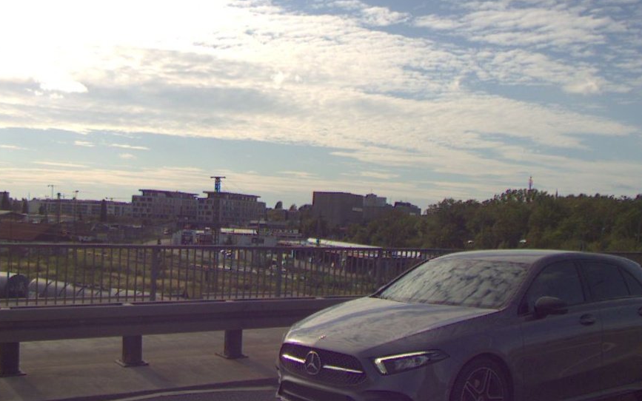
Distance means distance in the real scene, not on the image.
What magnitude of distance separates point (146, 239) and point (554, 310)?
5.96 metres

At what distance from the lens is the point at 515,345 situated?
5.94 m

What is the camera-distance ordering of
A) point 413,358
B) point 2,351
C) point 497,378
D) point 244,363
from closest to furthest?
1. point 413,358
2. point 497,378
3. point 2,351
4. point 244,363

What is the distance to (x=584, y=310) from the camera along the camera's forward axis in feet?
21.8

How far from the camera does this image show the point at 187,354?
306 inches

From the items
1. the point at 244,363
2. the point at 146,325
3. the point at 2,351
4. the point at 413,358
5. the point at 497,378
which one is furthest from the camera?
the point at 244,363

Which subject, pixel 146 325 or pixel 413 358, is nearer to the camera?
pixel 413 358

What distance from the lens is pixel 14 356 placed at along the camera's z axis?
687 cm

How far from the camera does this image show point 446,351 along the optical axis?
218 inches

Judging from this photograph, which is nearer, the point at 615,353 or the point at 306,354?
the point at 306,354

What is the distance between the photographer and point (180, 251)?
1091 cm

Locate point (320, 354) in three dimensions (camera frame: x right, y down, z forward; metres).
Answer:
(-0.02, 1.15, 5.69)

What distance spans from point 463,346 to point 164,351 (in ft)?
11.7

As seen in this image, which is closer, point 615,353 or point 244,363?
point 615,353

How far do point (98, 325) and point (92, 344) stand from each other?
105 centimetres

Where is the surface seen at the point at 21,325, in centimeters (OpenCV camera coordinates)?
(-279, 113, 643)

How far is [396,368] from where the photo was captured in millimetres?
5362

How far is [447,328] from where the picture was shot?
569 centimetres

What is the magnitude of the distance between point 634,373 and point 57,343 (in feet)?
18.9

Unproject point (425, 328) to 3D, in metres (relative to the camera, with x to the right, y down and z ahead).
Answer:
(0.74, 0.91, 5.55)

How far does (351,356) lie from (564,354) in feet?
6.39

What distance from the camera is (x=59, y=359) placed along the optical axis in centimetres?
706

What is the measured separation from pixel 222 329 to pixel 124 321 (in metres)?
1.39
